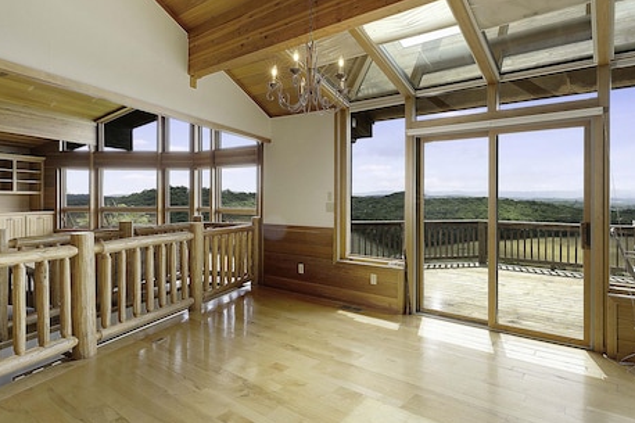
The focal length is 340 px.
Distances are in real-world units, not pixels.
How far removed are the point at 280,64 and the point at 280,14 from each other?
1030 millimetres

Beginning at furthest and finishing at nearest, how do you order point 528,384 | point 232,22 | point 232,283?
point 232,283
point 232,22
point 528,384

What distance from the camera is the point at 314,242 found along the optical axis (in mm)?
4557

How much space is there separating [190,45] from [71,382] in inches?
129

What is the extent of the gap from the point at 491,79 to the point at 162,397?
369 centimetres

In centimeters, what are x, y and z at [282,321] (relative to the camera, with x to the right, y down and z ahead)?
(-33, 113, 363)

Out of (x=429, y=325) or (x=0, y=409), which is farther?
(x=429, y=325)

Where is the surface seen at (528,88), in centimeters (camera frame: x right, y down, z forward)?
(201, -117, 292)

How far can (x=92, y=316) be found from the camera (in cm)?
303

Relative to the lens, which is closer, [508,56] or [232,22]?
[508,56]

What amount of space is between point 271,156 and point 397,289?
2602 mm

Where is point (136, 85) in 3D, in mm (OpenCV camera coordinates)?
(-1683, -1213, 3498)

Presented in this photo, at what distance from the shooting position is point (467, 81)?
3281 mm

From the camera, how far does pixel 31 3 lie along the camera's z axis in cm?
286

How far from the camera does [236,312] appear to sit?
3931mm

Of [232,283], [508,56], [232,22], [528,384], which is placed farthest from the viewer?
[232,283]

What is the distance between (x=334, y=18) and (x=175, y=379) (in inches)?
112

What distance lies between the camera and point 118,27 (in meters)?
3.40

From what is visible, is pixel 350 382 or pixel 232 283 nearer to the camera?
pixel 350 382

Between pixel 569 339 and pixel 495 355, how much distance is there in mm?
775

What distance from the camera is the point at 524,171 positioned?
302cm

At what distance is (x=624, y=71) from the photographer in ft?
8.08

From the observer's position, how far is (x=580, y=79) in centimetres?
265
